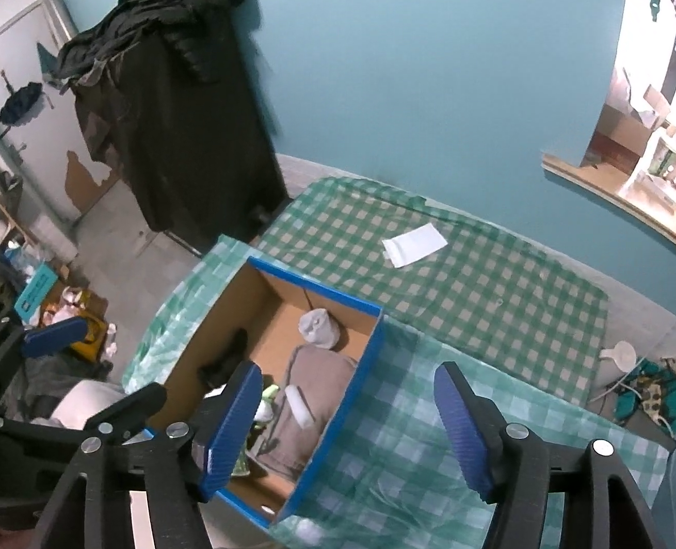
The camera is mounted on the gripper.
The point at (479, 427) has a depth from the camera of 8.3 cm.
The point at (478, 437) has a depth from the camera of 7.9 cm.
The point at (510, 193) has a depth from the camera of 82.5 cm.
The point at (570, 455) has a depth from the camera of 6.7 cm.
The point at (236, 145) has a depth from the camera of 111.6 cm.
